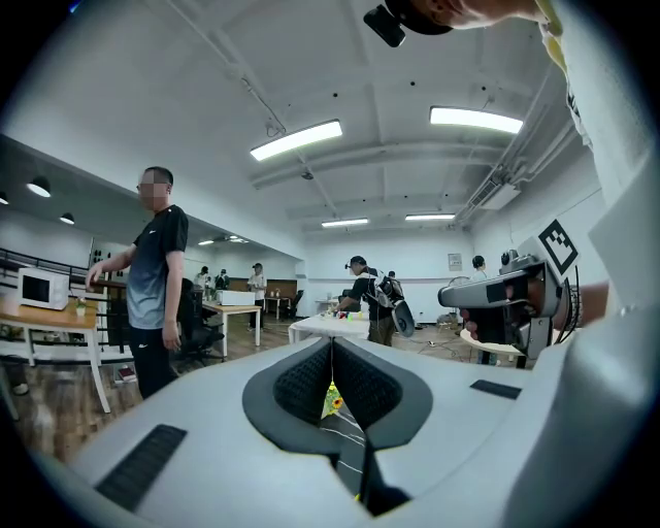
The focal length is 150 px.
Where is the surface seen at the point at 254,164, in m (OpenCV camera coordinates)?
(-1.676, -2.167, 2.887)

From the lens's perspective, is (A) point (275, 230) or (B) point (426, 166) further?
(A) point (275, 230)

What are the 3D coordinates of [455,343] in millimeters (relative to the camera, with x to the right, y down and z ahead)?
(2693, 1755, 2603)

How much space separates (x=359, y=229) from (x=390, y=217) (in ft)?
3.74

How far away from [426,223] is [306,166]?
4.24 metres

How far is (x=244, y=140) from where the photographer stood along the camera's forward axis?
2263mm

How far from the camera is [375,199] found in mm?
4100

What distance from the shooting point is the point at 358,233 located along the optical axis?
5.46 meters

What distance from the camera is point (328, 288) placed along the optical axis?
18.238 ft

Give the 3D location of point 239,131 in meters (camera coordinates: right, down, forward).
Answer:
(-1.626, -2.361, 2.055)

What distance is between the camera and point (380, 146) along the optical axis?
2.33m

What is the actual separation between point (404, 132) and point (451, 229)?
3.95 meters

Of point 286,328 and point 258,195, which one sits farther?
point 286,328

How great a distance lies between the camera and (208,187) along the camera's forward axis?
7.416ft

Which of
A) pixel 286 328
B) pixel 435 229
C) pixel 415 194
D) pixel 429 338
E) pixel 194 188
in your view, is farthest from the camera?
pixel 435 229

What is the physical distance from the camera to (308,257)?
19.349ft

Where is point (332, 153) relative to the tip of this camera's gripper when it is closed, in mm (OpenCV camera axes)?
(33, -2236, 2606)

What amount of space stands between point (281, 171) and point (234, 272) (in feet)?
16.64

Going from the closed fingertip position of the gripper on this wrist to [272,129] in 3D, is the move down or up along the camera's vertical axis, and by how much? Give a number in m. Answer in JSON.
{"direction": "up", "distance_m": 1.819}

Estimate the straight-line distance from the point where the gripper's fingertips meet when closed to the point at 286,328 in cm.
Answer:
462.3

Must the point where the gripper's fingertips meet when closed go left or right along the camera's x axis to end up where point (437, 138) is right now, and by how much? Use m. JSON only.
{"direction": "right", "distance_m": 1.912}

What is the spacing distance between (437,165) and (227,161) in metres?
4.40

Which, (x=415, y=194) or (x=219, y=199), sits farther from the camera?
(x=415, y=194)

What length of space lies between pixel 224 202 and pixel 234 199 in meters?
0.29

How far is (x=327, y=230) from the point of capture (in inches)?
225.38

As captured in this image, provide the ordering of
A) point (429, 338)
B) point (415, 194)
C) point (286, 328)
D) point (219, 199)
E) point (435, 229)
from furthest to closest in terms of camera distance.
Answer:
point (435, 229)
point (286, 328)
point (415, 194)
point (429, 338)
point (219, 199)

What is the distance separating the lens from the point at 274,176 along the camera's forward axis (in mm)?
3253
